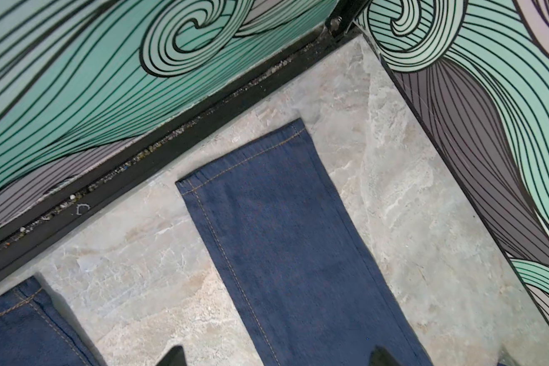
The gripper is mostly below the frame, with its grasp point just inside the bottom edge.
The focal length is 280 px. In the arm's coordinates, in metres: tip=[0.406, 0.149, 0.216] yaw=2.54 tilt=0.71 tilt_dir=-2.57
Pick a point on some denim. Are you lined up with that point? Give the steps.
Denim: at (309, 292)
Spot straight below the gripper: (210, 288)
Error right in the image ~ 0.111 m
Error up in the image ~ -0.009 m
Image right, in the arm's axes = (cos(yaw), sin(yaw)) = (cos(2.54), sin(2.54)) = (-0.824, 0.566)
Image up, in the arm's axes = (-sin(yaw), cos(yaw)) = (-0.566, -0.824)
Move = error right * image right + error up * image up = 0.111 * (-0.824, 0.566) + (-0.009) * (-0.566, -0.824) = (-0.086, 0.070) m
New position = tip + move = (0.406, 0.149) + (-0.086, 0.070) = (0.320, 0.219) m
Distance to move = sqrt((-0.086)**2 + 0.070**2) = 0.111 m
Lined up (within 0.02 m)? 0.111 >= 0.02, so no
